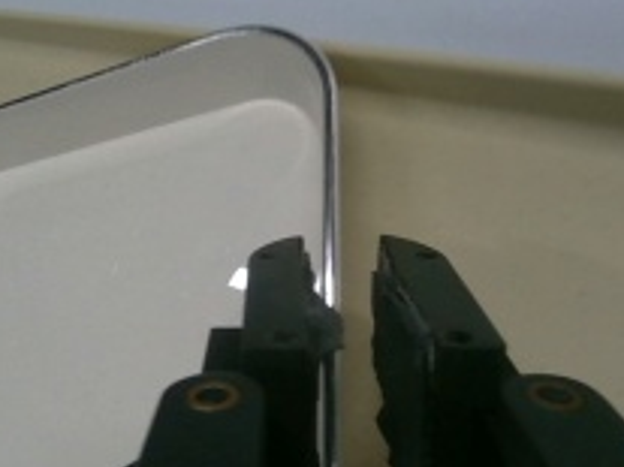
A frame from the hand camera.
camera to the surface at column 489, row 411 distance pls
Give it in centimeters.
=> 7 centimeters
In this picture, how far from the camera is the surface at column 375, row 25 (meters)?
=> 0.18 meters
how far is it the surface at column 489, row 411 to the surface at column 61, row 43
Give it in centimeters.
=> 20 centimeters
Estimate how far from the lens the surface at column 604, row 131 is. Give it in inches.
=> 5 inches
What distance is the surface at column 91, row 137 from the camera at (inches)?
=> 7 inches
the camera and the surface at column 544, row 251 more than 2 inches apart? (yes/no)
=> yes
